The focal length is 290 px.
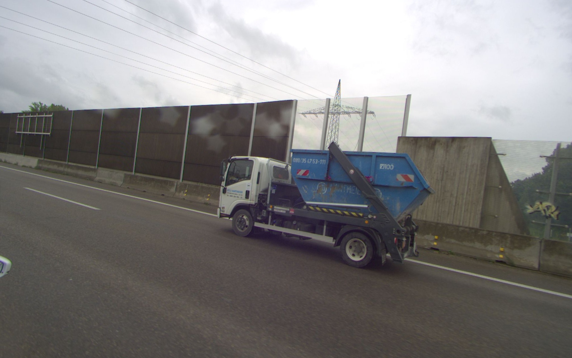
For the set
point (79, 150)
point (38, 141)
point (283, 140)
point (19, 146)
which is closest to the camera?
point (283, 140)

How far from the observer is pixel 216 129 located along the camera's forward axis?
1966cm

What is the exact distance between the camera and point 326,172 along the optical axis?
714 centimetres

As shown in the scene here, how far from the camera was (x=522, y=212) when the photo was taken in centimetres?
1074

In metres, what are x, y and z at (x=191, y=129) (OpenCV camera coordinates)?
(-6.84, -3.97, 20.97)

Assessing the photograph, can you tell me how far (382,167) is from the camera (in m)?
6.47

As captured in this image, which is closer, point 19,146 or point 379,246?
point 379,246

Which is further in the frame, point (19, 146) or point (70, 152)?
point (19, 146)

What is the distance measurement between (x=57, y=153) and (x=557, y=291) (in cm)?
4030

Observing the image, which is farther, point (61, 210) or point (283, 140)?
point (283, 140)

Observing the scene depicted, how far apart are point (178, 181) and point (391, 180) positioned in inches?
723

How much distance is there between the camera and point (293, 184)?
7.42m

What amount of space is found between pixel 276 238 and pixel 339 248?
186 cm

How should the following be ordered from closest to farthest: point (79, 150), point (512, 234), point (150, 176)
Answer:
1. point (512, 234)
2. point (150, 176)
3. point (79, 150)

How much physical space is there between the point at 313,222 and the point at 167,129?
1852 cm

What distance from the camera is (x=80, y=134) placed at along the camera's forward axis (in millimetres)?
29363

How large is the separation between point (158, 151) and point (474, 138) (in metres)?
20.7

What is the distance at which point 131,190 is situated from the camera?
61.1ft

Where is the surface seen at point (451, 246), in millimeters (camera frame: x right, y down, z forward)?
(5986, 2098, 10704)

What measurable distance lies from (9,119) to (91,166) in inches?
936

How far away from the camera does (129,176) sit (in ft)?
71.0

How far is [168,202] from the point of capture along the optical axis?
14.7 meters

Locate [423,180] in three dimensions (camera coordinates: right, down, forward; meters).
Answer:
(2.81, -0.13, 6.07)
